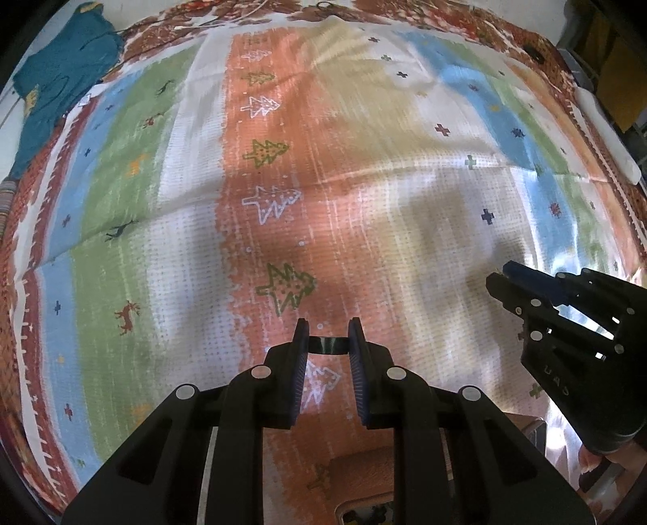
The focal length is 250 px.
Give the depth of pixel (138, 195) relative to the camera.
Roughly 18.0 centimetres from the viewpoint.
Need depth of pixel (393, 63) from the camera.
26.2 centimetres, roughly.
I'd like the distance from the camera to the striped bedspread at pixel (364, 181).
Close to 18.7 centimetres.
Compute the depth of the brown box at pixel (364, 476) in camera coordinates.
About 13.0 centimetres.
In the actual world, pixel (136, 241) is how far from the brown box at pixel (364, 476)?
I get 25.0 centimetres.
